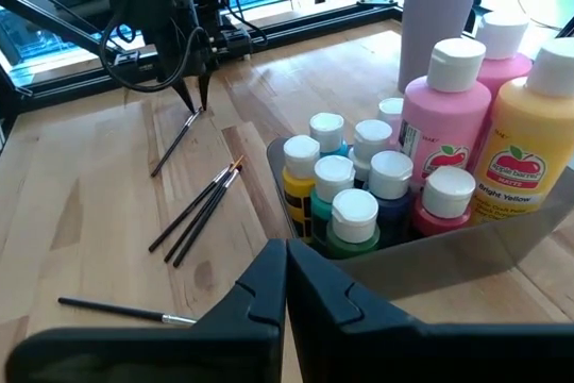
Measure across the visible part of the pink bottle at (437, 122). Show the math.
Physical span ≈ 9.9 cm
Edges: (413, 189), (469, 39)
Span in the image = √((469 - 413)² + (189 - 39)²) = 160 px
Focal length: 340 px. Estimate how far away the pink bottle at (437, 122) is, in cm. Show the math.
Distance from the camera = focal length × physical span / span in the image = 340 × 9.9 / 160 = 21.0 cm
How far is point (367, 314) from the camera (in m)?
0.060
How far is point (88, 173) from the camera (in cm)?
44.1
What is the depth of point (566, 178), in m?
0.231
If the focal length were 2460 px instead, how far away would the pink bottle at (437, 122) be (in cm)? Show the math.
Distance from the camera = focal length × physical span / span in the image = 2460 × 9.9 / 160 = 152.2 cm
